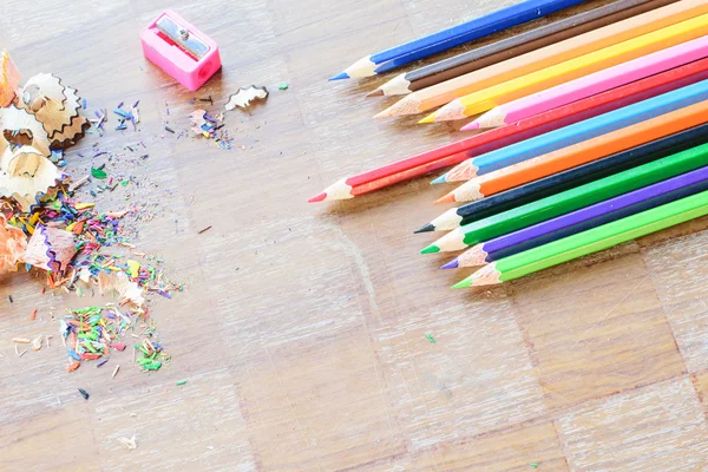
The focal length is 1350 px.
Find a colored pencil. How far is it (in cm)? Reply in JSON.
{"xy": [460, 150], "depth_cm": 43.7}
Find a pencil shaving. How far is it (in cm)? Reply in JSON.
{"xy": [51, 249], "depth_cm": 43.0}
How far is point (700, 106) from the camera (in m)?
0.436
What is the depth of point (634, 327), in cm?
42.9
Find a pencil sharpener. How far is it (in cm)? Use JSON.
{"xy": [181, 50], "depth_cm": 44.7}
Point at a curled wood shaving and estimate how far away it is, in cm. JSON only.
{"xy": [246, 97], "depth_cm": 44.9}
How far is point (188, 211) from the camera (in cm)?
44.1
